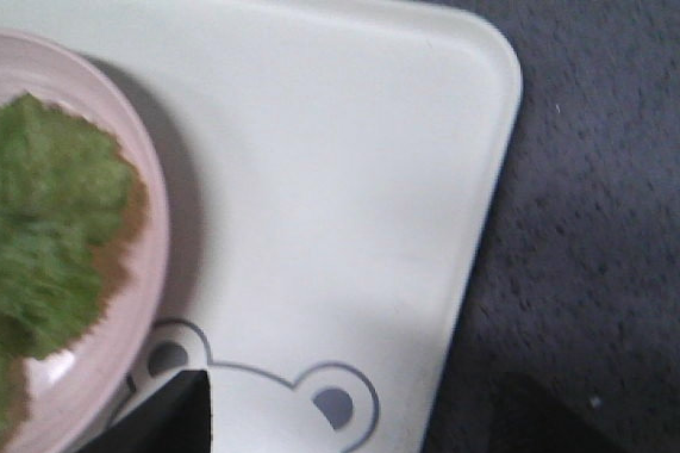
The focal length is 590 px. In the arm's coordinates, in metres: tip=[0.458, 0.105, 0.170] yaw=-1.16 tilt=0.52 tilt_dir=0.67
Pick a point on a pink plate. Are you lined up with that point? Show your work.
Pink plate: pixel (74, 386)
Going straight down, the gripper lands at: (390, 383)
Error right in the picture ≈ -0.129 m
Error up in the picture ≈ -0.005 m
Picture right, in the arm's axes = (cos(yaw), sin(yaw)) = (cos(-1.16), sin(-1.16)) = (0.399, -0.917)
Picture up, in the arm's axes = (-sin(yaw), cos(yaw)) = (0.917, 0.399)
Move = error right * picture right + error up * picture up = -0.129 * (0.399, -0.917) + (-0.005) * (0.917, 0.399) = (-0.056, 0.116) m
Target = tip + move = (0.458, 0.105) + (-0.056, 0.116) = (0.402, 0.221) m
Distance to move = sqrt((-0.056)^2 + 0.116^2) = 0.129 m
Lined up (within 0.02 m)? 0.129 >= 0.02, so no
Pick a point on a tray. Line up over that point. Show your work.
Tray: pixel (330, 136)
Going straight down, the gripper lands at: (390, 383)
Error right in the picture ≈ -0.027 m
Error up in the picture ≈ 0.101 m
Picture right, in the arm's axes = (cos(yaw), sin(yaw)) = (cos(-1.16), sin(-1.16)) = (0.399, -0.917)
Picture up, in the arm's axes = (-sin(yaw), cos(yaw)) = (0.917, 0.399)
Move = error right * picture right + error up * picture up = -0.027 * (0.399, -0.917) + 0.101 * (0.917, 0.399) = (0.082, 0.065) m
Target = tip + move = (0.458, 0.105) + (0.082, 0.065) = (0.540, 0.170) m
Distance to move = sqrt(0.082^2 + 0.065^2) = 0.105 m
Lined up already (within 0.02 m)? 0.105 >= 0.02, so no
